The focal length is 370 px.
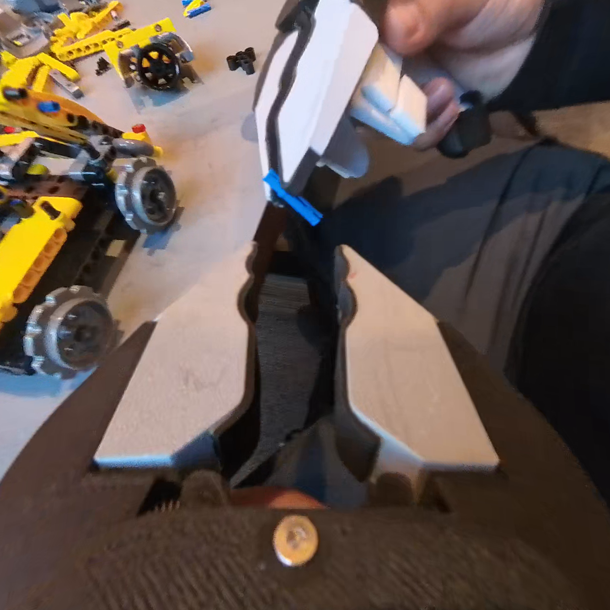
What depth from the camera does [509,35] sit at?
0.174m

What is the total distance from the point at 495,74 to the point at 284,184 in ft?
0.511

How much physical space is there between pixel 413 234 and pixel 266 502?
23.0 cm

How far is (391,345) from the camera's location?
0.288 feet

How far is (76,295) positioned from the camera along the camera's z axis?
15.6 cm

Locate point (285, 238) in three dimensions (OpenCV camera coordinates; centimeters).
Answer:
(-2.0, -6.6, 35.8)

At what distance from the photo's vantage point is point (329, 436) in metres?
0.237

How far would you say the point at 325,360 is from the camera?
20.04 inches

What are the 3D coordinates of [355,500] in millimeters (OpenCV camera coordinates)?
(28, 110, 216)

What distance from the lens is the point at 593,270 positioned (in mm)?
185

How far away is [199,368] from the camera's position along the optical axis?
0.081m

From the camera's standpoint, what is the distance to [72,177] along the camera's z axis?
0.614 feet

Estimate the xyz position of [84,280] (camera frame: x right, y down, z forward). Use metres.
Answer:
(-0.108, -0.012, 0.178)

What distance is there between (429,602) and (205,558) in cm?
2.8

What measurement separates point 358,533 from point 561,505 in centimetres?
3.3

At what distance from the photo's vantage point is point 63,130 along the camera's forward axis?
191 millimetres

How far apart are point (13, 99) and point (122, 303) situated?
0.101 m
